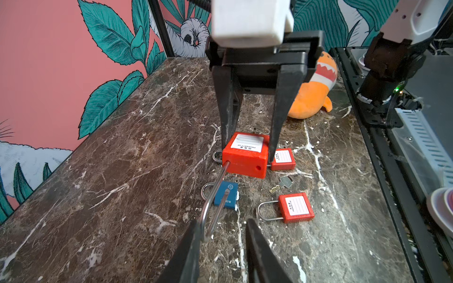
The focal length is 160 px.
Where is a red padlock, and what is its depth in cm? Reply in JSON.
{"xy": [245, 159], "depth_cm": 13.3}
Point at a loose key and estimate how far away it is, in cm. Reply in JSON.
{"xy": [281, 184], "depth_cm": 30.7}
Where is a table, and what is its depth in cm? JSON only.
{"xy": [122, 171], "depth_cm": 37.4}
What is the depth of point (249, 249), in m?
0.081
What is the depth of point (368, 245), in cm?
23.5
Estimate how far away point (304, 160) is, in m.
0.335
